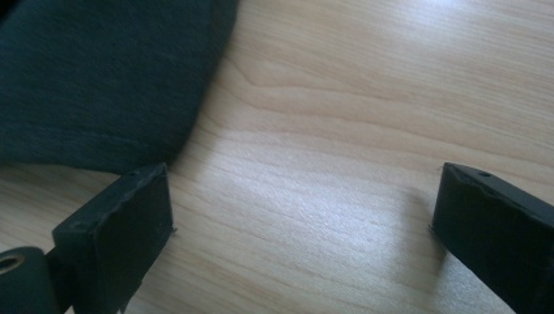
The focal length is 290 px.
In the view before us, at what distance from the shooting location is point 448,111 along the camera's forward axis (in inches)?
4.77

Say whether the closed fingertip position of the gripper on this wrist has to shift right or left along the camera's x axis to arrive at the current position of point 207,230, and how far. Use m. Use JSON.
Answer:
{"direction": "left", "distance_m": 0.035}

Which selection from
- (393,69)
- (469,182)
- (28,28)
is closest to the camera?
(469,182)

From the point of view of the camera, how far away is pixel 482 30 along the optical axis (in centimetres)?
13.7

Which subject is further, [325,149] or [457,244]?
[325,149]

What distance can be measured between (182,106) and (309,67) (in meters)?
0.060

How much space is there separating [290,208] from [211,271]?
3.6cm

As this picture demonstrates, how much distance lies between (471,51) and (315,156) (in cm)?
9.2

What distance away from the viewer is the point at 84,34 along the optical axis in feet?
0.329

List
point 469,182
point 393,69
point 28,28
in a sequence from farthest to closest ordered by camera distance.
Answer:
point 393,69 > point 28,28 > point 469,182

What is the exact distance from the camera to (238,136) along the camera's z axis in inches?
4.72

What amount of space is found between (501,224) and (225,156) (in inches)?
3.57

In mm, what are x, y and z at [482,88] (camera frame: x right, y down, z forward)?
(91, -30, 125)

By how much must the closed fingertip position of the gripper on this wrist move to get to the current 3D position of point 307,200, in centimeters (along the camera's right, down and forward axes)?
(0.3, 1.0, -0.4)

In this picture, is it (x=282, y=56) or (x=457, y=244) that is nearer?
(x=457, y=244)

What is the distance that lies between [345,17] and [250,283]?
13.1 centimetres

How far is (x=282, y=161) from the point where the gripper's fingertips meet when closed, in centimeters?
0.8

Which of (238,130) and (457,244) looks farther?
(238,130)

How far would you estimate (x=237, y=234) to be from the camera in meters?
0.105

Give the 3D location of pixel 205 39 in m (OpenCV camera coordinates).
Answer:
(-0.029, -0.048, 0.115)

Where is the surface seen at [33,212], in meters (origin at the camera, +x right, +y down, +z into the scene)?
(-0.099, 0.023, 0.115)

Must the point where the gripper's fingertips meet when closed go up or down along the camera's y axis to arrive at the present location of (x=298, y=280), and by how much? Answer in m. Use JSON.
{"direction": "down", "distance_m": 0.037}

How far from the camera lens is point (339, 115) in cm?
12.2

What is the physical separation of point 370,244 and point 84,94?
0.385 ft

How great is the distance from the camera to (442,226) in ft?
0.288

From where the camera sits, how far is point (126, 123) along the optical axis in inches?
4.23

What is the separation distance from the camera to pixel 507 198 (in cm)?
6.5
